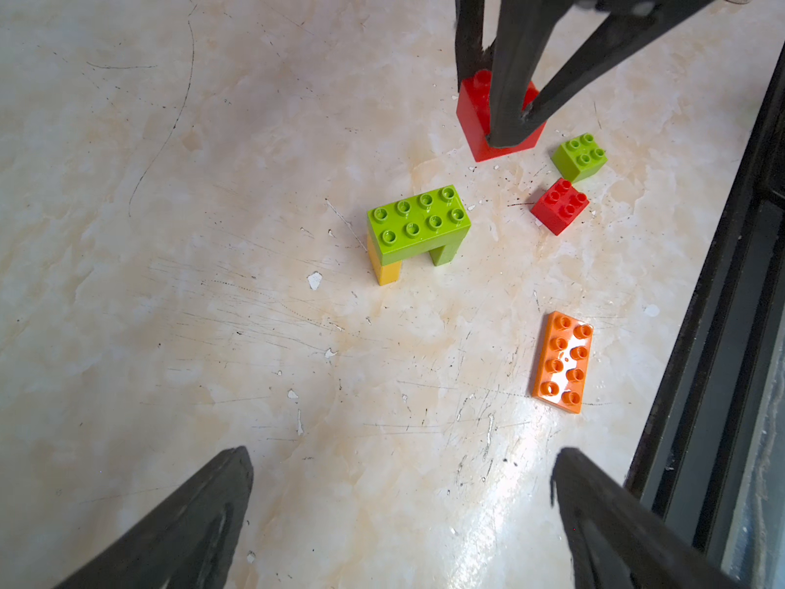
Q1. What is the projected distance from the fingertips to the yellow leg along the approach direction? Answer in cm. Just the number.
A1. 15.5

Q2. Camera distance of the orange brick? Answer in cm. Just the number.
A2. 24.1

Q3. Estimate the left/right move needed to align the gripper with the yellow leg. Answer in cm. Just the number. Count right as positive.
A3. -0.6

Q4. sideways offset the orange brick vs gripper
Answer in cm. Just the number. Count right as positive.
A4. 12.5

